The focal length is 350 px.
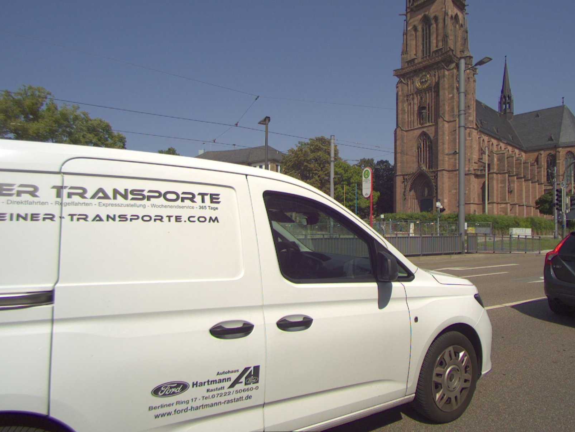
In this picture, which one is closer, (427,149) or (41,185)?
(41,185)

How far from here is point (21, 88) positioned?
60.7 inches

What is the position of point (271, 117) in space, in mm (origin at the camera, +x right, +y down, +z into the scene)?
(-89, -536, 2025)

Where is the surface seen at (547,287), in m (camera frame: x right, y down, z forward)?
(3.93, 1.04, 5.27)

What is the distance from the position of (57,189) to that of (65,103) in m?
0.36

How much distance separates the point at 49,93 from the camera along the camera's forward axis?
1.57 metres

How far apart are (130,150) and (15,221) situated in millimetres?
632

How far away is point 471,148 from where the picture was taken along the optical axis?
71301mm

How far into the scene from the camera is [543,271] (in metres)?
5.41

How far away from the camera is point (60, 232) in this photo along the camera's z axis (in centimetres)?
155

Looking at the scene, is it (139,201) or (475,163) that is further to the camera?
(475,163)

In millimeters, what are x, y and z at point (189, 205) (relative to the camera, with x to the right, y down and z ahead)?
(-492, -50, 1791)

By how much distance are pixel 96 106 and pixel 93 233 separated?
579 millimetres

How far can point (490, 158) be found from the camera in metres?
69.2

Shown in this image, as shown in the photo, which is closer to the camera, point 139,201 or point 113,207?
point 113,207

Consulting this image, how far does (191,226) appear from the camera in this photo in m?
1.73

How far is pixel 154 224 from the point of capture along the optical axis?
1685 millimetres

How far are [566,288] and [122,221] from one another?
5.93 meters

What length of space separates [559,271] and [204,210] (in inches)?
226

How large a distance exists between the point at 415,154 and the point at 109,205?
7681 cm

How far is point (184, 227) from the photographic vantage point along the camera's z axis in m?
1.82
